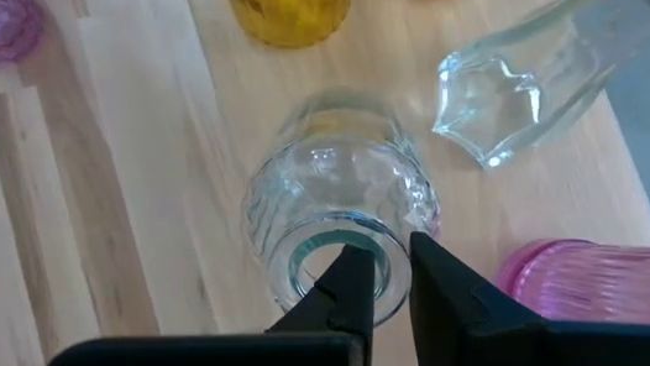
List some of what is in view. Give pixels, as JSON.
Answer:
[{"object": "clear vase", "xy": [337, 208]}]

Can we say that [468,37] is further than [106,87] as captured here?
No

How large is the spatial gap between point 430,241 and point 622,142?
171 millimetres

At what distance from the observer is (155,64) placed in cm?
35.4

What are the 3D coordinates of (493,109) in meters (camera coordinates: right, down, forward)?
(0.087, -0.038, 0.199)

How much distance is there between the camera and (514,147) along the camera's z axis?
0.198 m

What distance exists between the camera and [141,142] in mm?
346

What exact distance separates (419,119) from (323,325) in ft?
0.519

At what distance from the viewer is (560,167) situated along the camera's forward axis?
7.81 inches

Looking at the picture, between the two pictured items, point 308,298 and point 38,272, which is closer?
point 308,298

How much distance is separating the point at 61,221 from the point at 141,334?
0.369 feet

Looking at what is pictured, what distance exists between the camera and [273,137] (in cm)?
19.9

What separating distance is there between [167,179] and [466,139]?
249 millimetres

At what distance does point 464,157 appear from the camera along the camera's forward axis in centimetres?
19.9

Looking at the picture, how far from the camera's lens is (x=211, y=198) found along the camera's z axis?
1.118 feet

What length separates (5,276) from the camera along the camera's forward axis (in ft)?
1.086

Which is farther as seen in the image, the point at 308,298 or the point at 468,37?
the point at 468,37

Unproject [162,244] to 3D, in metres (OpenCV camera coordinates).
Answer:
(-0.132, 0.050, 0.336)
